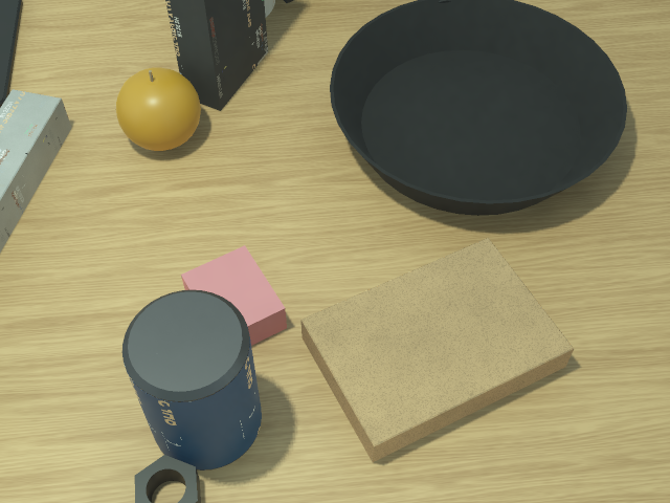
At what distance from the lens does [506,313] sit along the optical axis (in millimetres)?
607

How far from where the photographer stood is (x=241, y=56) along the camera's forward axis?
75.4 centimetres

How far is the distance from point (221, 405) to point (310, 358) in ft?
0.42

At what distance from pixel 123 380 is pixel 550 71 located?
454 mm

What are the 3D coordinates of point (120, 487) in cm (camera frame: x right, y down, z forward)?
(-13.9, 15.3, 56.2)

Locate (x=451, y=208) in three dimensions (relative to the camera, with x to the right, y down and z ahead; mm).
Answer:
(90, -34, 675)

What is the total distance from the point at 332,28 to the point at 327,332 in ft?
1.14

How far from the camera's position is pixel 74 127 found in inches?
29.44

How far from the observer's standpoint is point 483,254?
63.6 cm

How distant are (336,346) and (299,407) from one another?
49mm

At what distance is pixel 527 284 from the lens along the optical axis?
65.4 centimetres

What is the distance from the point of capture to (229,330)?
1.651ft

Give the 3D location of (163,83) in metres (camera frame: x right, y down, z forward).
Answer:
(-0.137, -0.134, 0.690)

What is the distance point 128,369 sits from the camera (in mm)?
492

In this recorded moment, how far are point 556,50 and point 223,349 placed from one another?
0.44 metres

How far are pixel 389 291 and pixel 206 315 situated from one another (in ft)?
0.52

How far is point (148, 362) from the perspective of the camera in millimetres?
491

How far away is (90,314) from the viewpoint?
0.64 meters
